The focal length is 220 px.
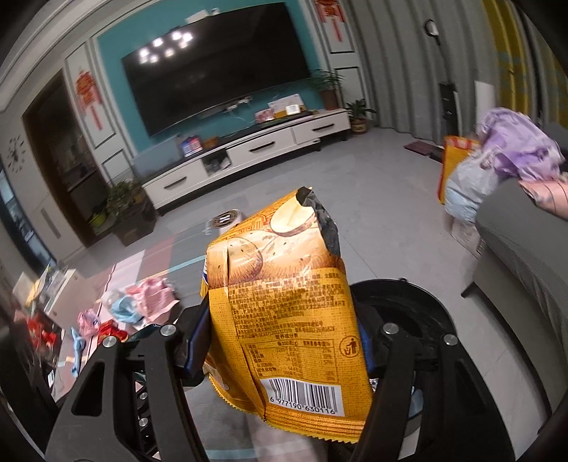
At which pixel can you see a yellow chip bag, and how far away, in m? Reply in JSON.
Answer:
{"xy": [284, 309], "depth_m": 0.080}

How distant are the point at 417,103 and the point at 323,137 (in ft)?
3.44

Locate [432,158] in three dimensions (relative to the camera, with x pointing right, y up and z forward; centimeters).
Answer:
(119.8, 56.9, 135.9)

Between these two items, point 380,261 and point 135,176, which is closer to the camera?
point 380,261

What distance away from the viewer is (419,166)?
1320 millimetres

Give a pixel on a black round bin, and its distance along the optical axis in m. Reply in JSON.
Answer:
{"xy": [419, 306], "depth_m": 0.276}

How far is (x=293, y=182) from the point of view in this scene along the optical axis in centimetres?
160.4

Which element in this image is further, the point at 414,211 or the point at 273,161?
the point at 273,161

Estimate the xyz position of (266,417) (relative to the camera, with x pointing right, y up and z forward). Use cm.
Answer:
(-0.8, -9.3, 7.9)

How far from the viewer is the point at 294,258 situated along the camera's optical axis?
85mm

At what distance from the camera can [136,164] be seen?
1618 mm

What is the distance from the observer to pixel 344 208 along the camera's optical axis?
3.901 ft

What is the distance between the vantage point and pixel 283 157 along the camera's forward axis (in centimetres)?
197.8

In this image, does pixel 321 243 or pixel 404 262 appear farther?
pixel 404 262

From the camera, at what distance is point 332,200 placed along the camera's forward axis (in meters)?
1.28

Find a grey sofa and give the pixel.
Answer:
(525,256)

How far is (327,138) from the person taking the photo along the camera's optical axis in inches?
81.53

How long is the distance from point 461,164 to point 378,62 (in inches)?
72.75

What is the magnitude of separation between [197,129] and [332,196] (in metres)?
1.43

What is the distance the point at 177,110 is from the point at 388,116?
2205mm
